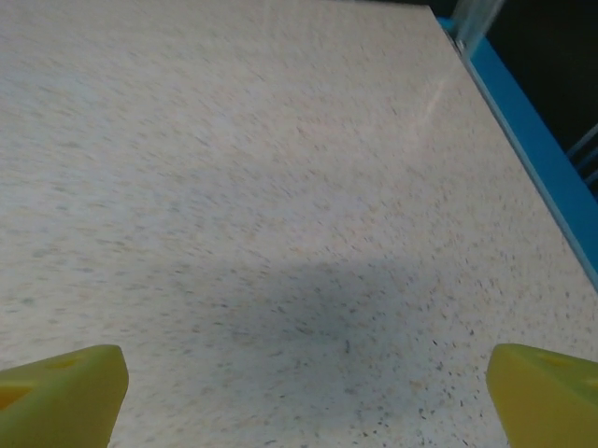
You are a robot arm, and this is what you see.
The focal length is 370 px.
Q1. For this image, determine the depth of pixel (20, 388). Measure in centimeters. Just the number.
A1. 7.0

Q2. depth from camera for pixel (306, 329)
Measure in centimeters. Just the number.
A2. 22.8

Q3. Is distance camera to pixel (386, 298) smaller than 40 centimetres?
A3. Yes

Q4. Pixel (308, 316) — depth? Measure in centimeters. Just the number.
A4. 23.3

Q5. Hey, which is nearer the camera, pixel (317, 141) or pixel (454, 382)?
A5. pixel (454, 382)

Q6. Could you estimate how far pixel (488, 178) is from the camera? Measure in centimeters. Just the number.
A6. 33.0

